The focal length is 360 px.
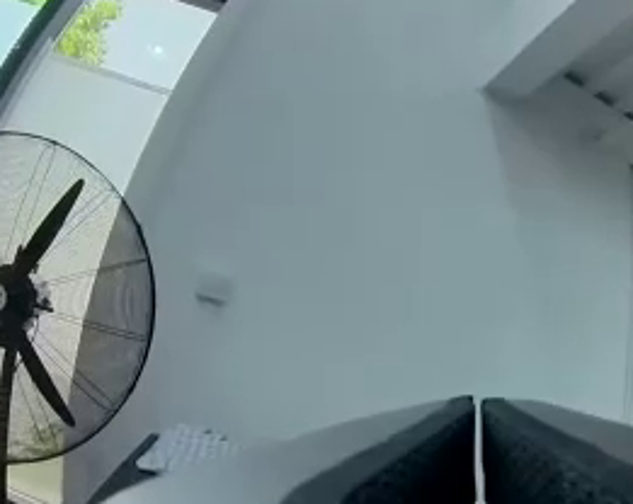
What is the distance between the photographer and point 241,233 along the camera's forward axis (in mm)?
1448

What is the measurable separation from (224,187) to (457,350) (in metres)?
1.133

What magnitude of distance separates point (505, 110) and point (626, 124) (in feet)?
2.953

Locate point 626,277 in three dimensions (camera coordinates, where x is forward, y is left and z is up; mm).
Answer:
(1577, -1722, -198)

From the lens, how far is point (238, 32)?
60.65 inches

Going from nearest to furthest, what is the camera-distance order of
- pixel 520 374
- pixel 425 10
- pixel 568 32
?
pixel 568 32 → pixel 520 374 → pixel 425 10

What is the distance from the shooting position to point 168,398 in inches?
53.50

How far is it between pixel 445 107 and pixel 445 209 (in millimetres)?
513

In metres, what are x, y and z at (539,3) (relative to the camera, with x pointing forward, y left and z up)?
(1.151, -0.866, 1.092)

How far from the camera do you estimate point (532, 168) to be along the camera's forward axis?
1593mm

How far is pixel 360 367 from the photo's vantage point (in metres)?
1.424

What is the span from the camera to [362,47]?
1.580m

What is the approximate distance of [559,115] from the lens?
5.283 feet

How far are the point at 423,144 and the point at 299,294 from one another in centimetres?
83.2

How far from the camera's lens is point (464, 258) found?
1.505 meters

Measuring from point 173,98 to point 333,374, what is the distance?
1.236 metres

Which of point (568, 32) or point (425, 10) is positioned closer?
point (568, 32)

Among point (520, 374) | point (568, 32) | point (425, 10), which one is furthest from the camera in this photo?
point (425, 10)

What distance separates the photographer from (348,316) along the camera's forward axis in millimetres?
1442

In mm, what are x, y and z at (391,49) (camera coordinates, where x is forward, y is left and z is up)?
(1593, -299, 968)

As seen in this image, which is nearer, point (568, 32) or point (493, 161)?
point (568, 32)

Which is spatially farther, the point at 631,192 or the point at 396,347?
the point at 631,192

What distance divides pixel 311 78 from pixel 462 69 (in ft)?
2.521
